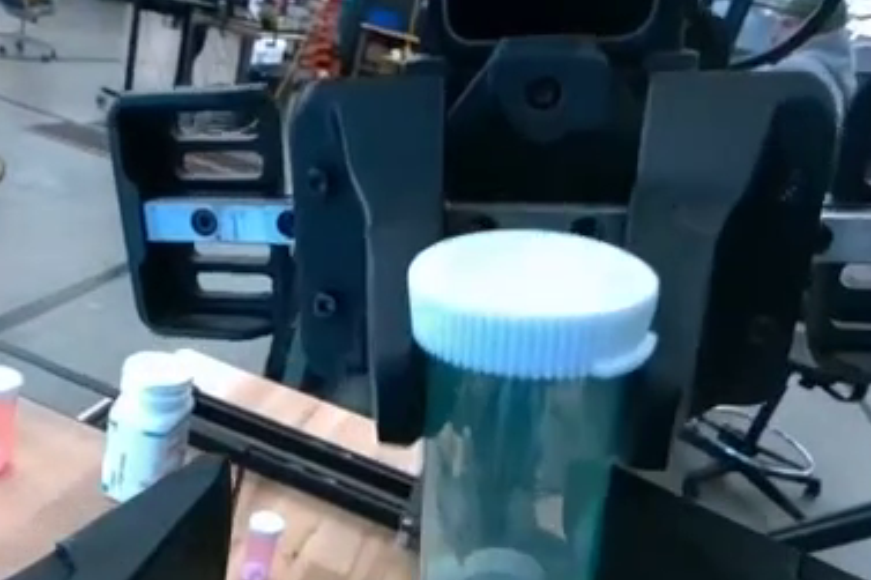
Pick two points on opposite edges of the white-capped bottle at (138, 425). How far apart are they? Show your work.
Actual span ≈ 4.4 cm
Opposite edges: (110, 421), (187, 433)
Apparent span = √((187 - 110)² + (433 - 421)²) = 78 px
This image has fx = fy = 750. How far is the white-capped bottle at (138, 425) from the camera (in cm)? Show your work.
Distance from the camera = focal length · actual span / apparent span = 750 · 4.4 / 78 = 42.3 cm
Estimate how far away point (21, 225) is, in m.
3.330
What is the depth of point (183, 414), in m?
0.433
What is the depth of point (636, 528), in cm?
8.7
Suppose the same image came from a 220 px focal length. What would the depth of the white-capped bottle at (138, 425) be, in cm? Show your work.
Distance from the camera = focal length · actual span / apparent span = 220 · 4.4 / 78 = 12.4 cm
